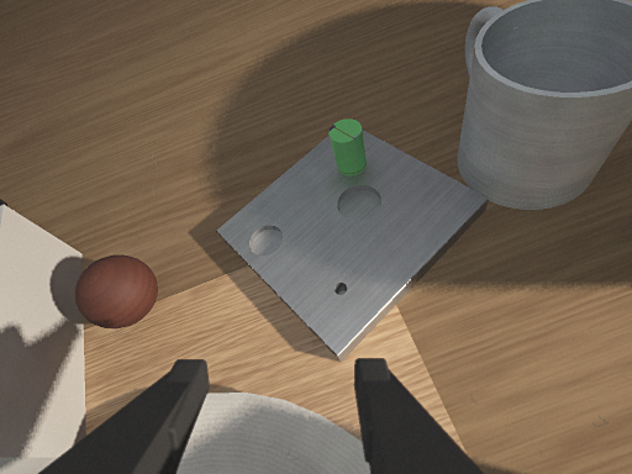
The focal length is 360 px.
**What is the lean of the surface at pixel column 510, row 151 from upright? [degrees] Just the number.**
0

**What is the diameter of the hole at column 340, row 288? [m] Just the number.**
0.007

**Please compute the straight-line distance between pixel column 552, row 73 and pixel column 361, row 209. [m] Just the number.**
0.134

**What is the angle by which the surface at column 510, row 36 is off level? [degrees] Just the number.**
90

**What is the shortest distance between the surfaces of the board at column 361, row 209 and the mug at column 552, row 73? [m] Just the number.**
0.007

